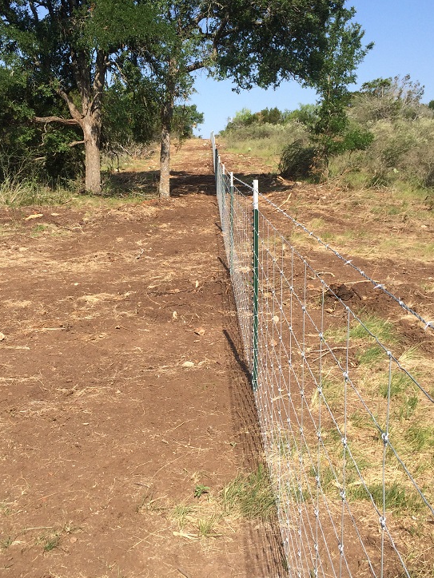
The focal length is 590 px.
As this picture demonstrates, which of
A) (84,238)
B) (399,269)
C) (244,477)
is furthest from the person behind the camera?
(84,238)

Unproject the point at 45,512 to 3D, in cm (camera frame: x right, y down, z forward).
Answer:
(-101, 132, 351)

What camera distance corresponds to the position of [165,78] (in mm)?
13682

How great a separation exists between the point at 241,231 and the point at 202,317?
147 inches

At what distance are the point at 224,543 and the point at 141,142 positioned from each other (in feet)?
52.4

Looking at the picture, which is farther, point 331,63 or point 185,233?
point 331,63

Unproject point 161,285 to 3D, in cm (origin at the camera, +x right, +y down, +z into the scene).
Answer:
(-75, -5, 794)

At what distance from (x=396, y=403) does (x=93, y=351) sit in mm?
2896

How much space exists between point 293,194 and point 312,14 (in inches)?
174

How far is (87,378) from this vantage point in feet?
17.3

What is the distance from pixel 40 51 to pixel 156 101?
296 cm

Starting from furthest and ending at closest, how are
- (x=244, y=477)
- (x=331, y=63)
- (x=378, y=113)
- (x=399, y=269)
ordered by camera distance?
(x=378, y=113) > (x=331, y=63) > (x=399, y=269) > (x=244, y=477)

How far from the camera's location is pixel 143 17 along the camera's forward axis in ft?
40.6

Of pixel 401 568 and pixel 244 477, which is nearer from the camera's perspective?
pixel 401 568

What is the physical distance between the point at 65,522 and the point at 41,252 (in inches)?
288

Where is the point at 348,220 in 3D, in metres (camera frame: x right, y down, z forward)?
(2.73, -1.42, 12.24)

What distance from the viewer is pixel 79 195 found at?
610 inches

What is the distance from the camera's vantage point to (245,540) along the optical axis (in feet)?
10.7

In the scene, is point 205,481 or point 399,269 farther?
point 399,269

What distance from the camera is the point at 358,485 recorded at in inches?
145

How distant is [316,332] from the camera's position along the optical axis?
6204 mm

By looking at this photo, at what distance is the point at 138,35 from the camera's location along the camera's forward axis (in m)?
12.4

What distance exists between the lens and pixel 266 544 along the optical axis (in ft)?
10.6
